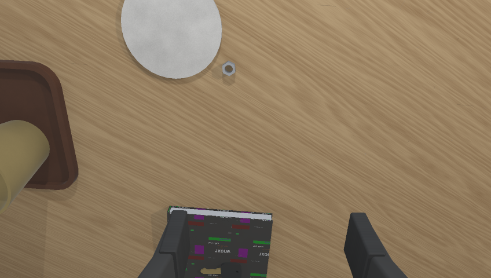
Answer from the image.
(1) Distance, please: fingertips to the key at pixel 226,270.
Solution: 13.1 inches
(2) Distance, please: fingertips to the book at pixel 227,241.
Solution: 11.8 inches
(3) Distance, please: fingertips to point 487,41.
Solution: 12.6 inches
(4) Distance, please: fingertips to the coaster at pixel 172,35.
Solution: 9.8 inches
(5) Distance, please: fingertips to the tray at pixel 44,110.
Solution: 13.3 inches
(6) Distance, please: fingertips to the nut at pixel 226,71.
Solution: 9.0 inches
